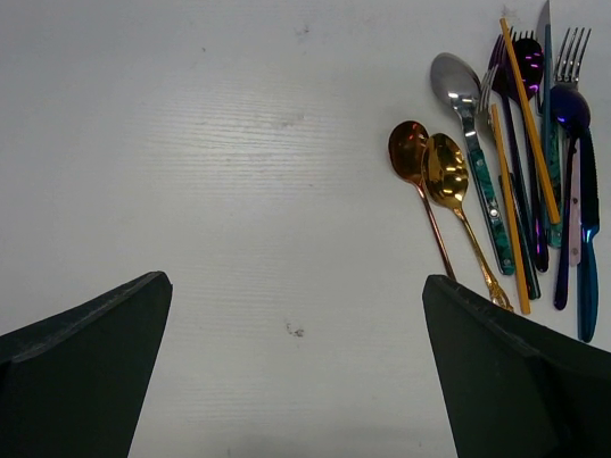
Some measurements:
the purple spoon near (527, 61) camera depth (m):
0.386
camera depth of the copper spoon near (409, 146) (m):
0.372
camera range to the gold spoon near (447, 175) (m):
0.366
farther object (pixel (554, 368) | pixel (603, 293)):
pixel (603, 293)
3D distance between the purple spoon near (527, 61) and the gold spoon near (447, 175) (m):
0.131
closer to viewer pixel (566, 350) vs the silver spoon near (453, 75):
pixel (566, 350)
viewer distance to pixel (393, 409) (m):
0.381
